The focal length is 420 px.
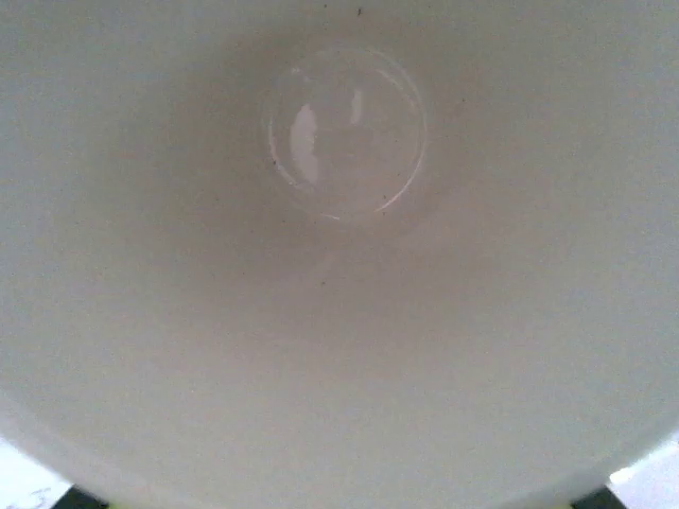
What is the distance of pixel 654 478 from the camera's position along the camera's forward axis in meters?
0.272

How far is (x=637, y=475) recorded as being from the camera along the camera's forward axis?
0.894ft
